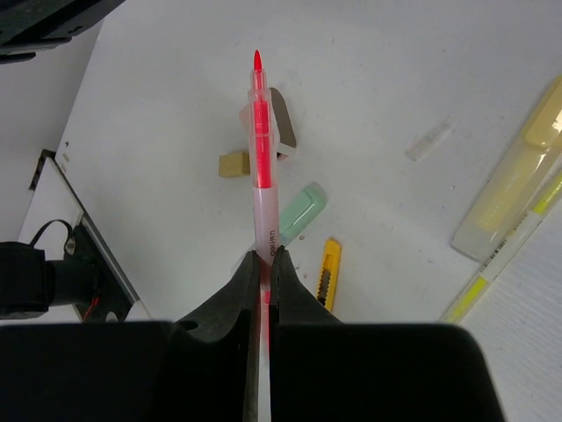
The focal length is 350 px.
In the real scene, pixel (x=549, y=279) and pixel (x=458, y=191) are separated by 2.8 inches, point to point.
Comparing pixel (x=369, y=66) and pixel (x=207, y=282), the more distant object is pixel (x=207, y=282).
Judging by eye, pixel (x=549, y=279) is 7.8 inches from the camera.
The camera is separated from pixel (x=458, y=191) by 9.0 inches.
